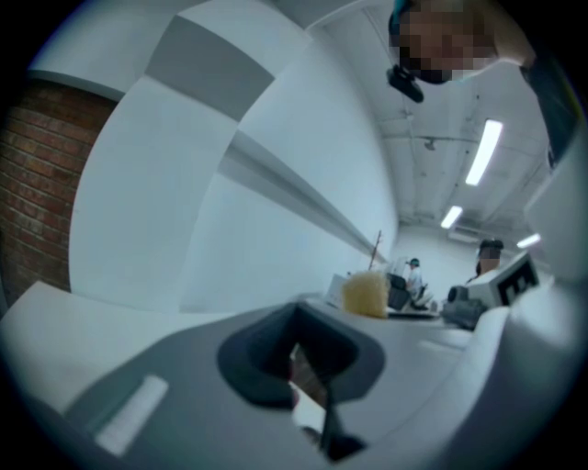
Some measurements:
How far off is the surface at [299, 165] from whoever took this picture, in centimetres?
Roughly 64.7 cm
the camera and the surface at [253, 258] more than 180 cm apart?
No
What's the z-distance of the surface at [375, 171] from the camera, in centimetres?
Roughly 150.2 cm
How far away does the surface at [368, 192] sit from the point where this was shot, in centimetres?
Roughly 141.6 cm
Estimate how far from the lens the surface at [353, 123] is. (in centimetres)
Roughly 97.1 cm
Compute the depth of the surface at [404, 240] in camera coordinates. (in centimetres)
Roughly 404.1 cm
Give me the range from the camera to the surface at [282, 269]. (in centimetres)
Roughly 91.7 cm
